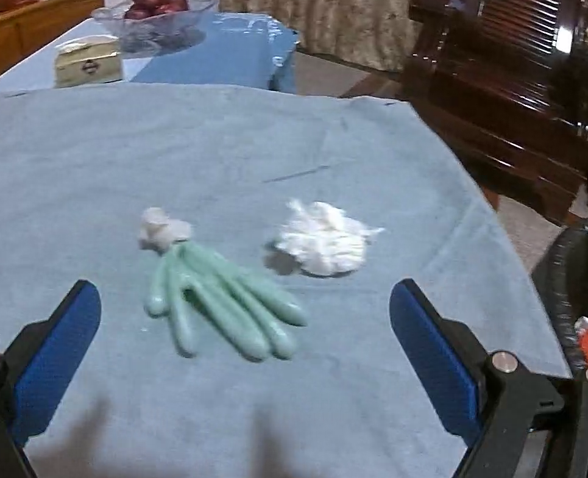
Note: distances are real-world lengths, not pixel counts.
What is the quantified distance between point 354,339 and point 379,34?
7.007 ft

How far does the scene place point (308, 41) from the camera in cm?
213.5

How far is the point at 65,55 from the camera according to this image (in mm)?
474

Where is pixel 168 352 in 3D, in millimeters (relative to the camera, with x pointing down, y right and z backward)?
(79, -82, -237)

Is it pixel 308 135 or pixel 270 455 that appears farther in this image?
pixel 308 135

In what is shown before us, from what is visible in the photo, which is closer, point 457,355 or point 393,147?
point 457,355

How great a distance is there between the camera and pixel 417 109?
4.156 feet

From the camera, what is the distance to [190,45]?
2.246 feet

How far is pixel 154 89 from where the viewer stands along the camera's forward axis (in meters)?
0.495

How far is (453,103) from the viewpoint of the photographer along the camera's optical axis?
3.856ft

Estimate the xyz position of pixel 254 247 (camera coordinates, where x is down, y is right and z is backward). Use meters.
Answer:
(0.007, -0.033, -0.311)

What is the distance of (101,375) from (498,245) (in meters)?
0.332

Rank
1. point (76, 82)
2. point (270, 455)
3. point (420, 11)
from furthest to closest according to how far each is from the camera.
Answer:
point (420, 11) → point (76, 82) → point (270, 455)

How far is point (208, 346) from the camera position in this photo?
0.801 feet

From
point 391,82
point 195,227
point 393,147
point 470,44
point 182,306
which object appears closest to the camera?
point 182,306

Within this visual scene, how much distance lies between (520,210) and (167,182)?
1.287m

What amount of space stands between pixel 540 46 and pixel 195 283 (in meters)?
1.815

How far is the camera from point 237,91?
511mm

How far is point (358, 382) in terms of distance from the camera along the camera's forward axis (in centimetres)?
23.5

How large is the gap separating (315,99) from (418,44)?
3.122 feet

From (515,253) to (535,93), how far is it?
4.156 feet

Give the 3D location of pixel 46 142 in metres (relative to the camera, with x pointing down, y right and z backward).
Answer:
(-0.114, -0.312, -0.389)

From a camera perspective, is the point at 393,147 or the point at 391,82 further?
the point at 391,82
